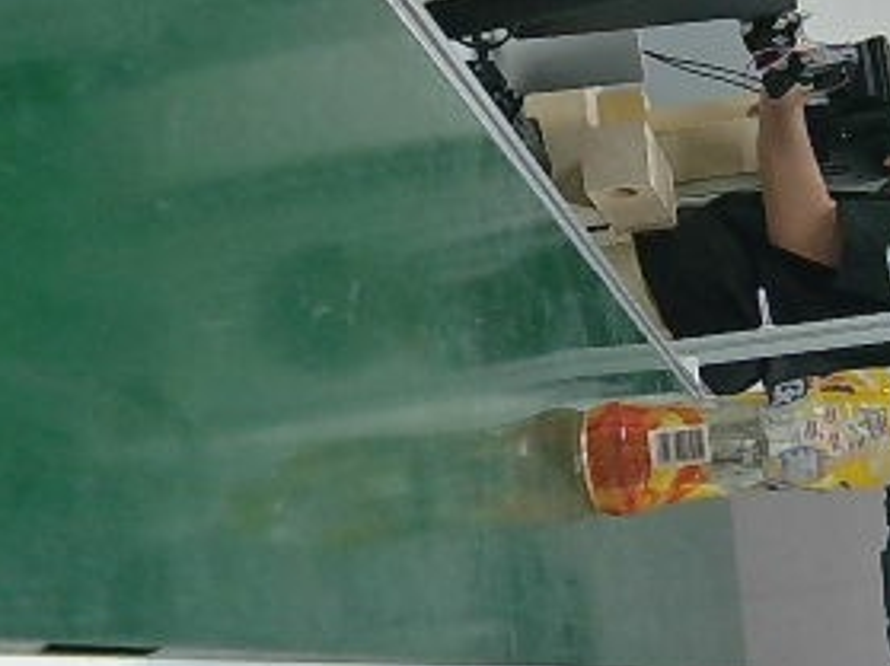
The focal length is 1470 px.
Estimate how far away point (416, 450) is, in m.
0.519
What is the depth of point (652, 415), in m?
0.883
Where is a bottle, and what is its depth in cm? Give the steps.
Location: (700, 450)
Edges: (752, 394), (762, 489)
Span in pixels = sqrt((762 - 752)^2 + (489 - 394)^2) = 96 px
True span: about 6.0 cm
Distance = focal length * true span / span in pixels = 1470 * 6.0 / 96 = 91.9 cm
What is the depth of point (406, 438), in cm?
51.2
